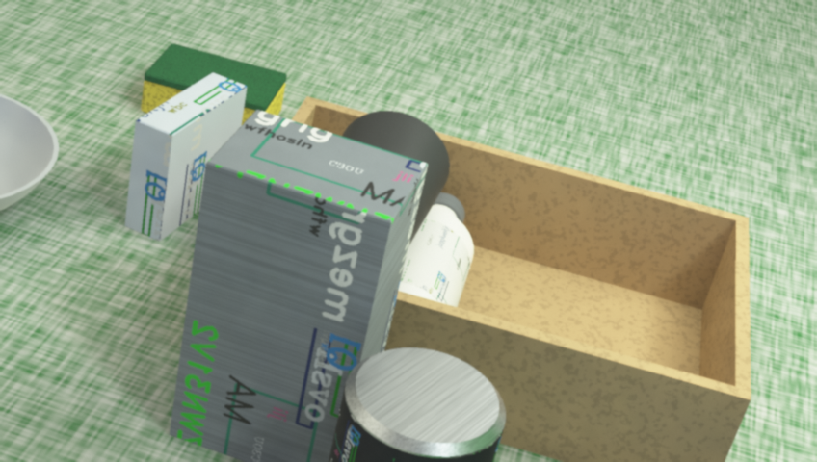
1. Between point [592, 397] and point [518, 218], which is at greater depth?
point [518, 218]
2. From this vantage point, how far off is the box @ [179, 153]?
85.0 centimeters
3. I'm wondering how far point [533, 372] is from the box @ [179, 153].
26.5 centimeters
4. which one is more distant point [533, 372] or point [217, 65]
point [217, 65]
